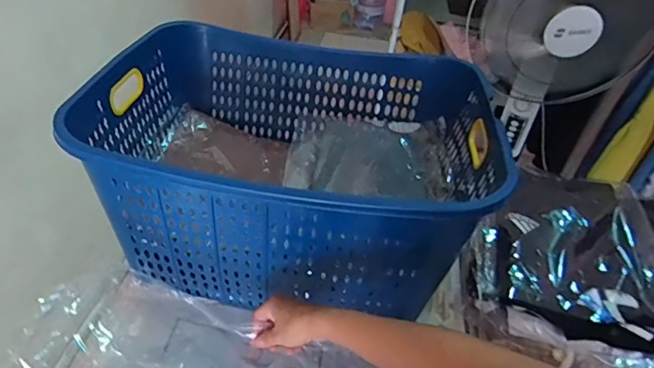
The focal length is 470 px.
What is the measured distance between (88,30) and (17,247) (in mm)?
553

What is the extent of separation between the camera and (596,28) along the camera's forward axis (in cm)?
117.7

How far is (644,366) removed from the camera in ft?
2.142

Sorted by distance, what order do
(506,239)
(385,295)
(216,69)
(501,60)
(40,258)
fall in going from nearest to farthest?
(385,295), (506,239), (216,69), (40,258), (501,60)

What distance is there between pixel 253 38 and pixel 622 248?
2.255 ft

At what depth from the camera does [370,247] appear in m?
0.583

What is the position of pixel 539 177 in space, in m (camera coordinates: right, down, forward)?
(0.367, -0.011, 0.842)

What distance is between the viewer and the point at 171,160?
2.645 ft

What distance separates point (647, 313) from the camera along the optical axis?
64.7 cm

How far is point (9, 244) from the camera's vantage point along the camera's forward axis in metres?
1.022

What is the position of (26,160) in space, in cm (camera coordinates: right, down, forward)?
(-67.6, -5.2, 101.8)

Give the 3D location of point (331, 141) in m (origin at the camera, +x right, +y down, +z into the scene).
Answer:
(0.007, -0.074, 0.821)

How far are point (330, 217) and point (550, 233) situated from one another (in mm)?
392

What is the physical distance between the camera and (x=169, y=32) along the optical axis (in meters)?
0.775

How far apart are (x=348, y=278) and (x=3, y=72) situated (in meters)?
0.862

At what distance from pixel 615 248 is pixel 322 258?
1.486 feet

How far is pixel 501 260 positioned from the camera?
0.715 metres

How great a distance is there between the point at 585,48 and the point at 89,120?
3.874ft

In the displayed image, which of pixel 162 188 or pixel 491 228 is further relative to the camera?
pixel 491 228

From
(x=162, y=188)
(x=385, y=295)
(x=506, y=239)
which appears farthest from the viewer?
(x=506, y=239)

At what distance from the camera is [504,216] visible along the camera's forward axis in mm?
765

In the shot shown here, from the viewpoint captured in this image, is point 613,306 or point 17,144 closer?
point 613,306

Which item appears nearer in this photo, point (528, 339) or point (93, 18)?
point (528, 339)
